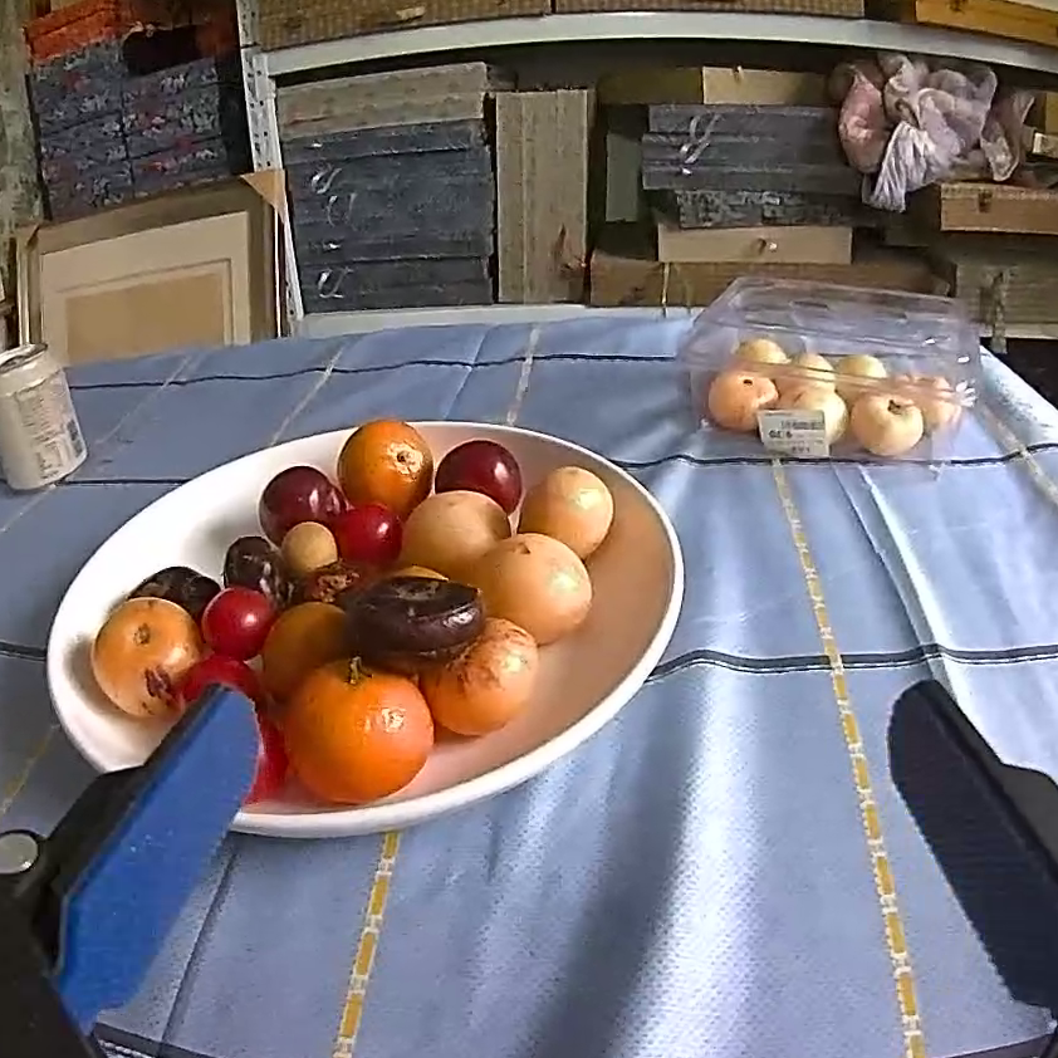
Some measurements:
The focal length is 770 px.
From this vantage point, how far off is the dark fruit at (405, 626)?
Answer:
22.2 centimeters.
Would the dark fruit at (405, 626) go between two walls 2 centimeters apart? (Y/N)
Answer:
N.
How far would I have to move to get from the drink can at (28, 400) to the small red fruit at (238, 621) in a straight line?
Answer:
29.8 centimeters.
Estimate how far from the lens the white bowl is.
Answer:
26.2 centimeters.
